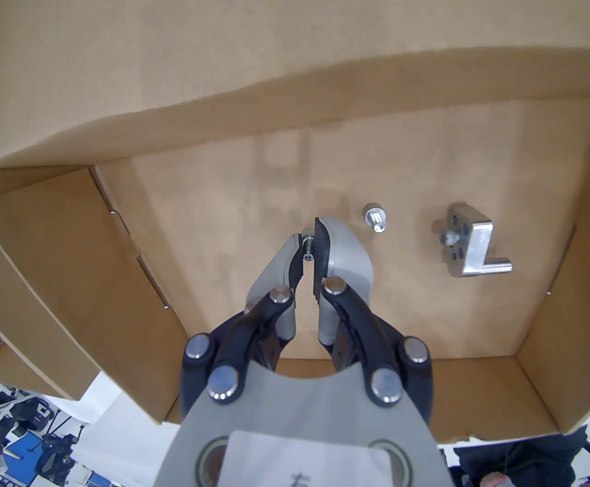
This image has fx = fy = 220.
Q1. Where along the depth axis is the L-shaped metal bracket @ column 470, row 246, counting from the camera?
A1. Around 11.6 cm

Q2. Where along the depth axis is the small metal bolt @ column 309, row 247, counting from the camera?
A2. Around 12.3 cm

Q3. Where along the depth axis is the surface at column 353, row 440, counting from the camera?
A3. Around 4.8 cm

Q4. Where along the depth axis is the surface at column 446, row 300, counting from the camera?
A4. Around 15.9 cm

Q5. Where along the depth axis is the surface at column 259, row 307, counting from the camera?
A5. Around 8.3 cm

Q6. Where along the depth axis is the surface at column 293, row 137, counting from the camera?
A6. Around 11.9 cm

